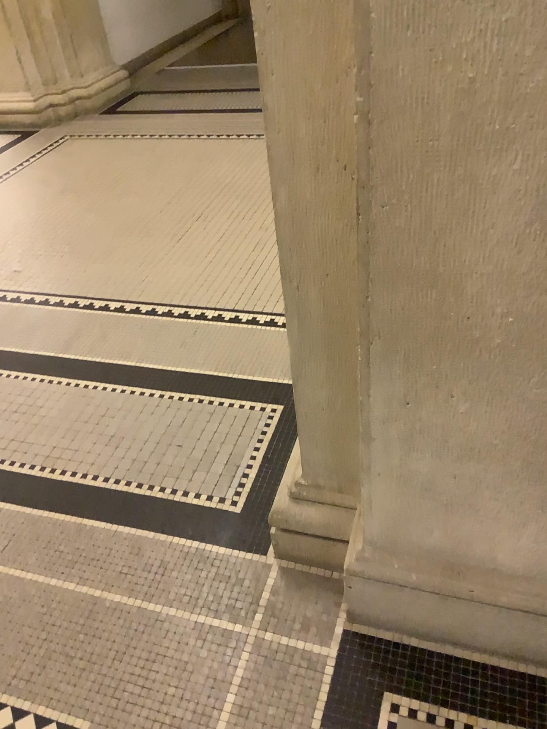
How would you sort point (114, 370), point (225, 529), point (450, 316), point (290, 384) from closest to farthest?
1. point (450, 316)
2. point (290, 384)
3. point (225, 529)
4. point (114, 370)

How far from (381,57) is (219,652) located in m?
1.33

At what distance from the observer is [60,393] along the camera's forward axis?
7.66 ft

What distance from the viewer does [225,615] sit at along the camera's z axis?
5.05ft

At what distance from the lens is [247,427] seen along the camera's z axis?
207cm

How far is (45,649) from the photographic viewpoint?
1516mm

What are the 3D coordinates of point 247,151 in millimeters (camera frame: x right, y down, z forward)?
(-173, -1466, 4312)

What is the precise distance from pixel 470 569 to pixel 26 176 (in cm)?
425

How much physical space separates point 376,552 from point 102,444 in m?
1.11

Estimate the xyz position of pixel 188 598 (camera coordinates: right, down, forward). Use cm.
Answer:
(-22, 63, 159)

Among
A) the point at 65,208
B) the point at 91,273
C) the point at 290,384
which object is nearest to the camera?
the point at 290,384

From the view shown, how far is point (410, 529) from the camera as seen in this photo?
4.15ft

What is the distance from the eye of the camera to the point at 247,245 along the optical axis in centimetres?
313

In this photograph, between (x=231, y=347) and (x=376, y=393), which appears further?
(x=231, y=347)

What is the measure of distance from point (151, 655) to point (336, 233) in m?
1.10

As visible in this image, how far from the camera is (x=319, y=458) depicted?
1.45 m

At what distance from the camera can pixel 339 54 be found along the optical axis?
91 cm

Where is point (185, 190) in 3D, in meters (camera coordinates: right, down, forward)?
(-0.55, -1.05, 3.81)

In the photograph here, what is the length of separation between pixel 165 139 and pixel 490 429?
4318mm

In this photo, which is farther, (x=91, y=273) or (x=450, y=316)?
(x=91, y=273)

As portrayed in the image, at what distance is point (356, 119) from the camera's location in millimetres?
780

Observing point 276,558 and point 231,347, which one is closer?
point 276,558

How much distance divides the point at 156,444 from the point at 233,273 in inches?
44.2
